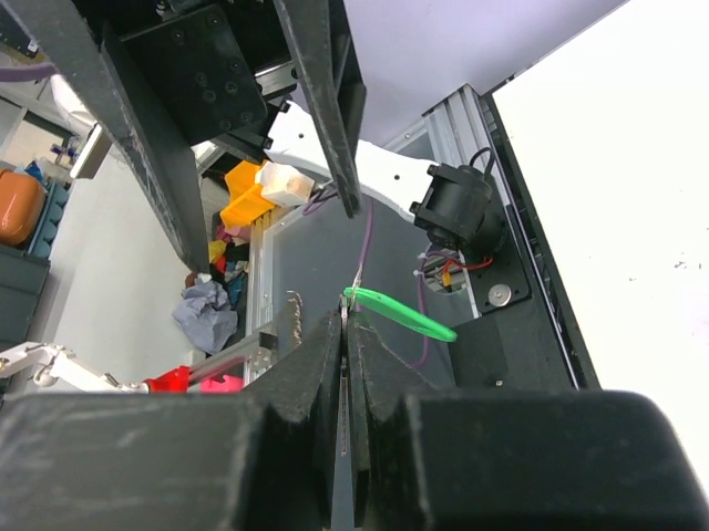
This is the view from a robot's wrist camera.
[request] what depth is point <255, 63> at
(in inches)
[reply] 7 inches
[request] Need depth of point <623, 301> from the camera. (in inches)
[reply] 18 inches
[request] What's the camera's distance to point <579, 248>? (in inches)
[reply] 20 inches
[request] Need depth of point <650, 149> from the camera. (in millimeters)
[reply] 485 millimeters
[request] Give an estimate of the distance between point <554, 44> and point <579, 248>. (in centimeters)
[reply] 36 centimeters
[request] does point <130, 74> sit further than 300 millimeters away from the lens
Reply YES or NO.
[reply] NO
